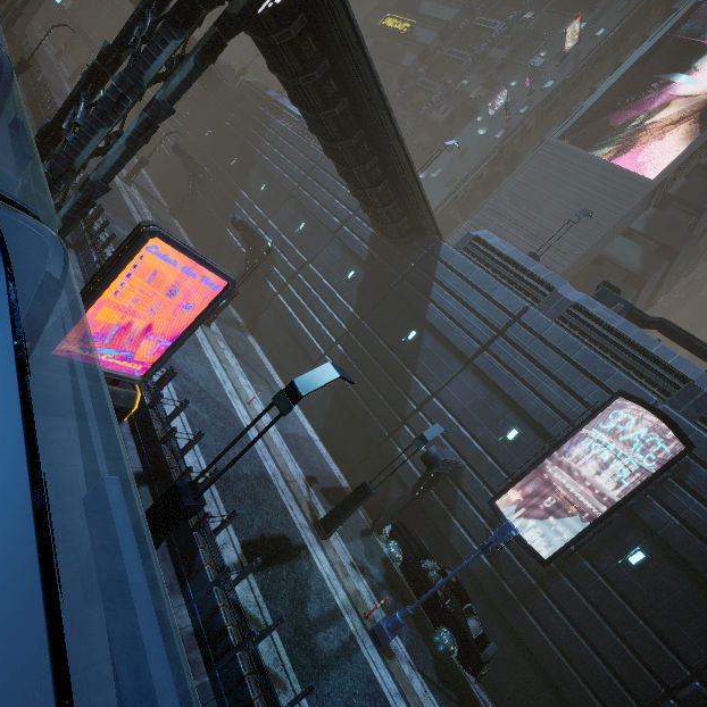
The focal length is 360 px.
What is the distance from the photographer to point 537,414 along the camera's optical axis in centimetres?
1500

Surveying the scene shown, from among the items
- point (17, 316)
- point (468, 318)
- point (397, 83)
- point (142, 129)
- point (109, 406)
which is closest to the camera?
point (17, 316)

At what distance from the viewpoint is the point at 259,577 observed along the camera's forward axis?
9.22m

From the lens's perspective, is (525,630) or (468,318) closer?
(525,630)

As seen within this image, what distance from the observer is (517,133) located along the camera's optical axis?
3512 centimetres

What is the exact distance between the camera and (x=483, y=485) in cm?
1511

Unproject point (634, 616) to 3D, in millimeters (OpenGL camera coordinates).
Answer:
(9277, -8678, -11992)

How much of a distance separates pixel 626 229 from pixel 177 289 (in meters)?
33.2

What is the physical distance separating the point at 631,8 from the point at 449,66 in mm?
16125

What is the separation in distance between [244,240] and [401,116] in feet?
96.5

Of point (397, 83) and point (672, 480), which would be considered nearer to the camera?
point (672, 480)

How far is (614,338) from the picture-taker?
49.3 feet

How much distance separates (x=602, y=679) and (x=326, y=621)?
9.70 m

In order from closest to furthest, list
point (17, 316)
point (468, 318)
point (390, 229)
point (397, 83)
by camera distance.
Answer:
point (17, 316)
point (468, 318)
point (390, 229)
point (397, 83)

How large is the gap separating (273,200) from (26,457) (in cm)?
2837

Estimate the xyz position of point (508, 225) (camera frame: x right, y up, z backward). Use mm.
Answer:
(12754, 10504, -29964)

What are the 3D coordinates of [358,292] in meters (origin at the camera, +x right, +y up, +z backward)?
(0.30, 3.52, -21.08)

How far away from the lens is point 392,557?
13339 mm

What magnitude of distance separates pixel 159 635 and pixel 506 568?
1514 centimetres

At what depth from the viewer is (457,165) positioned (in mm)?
35811

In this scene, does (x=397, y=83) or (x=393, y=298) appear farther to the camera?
(x=397, y=83)

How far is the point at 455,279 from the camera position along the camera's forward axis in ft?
60.4

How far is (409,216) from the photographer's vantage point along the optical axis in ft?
60.9
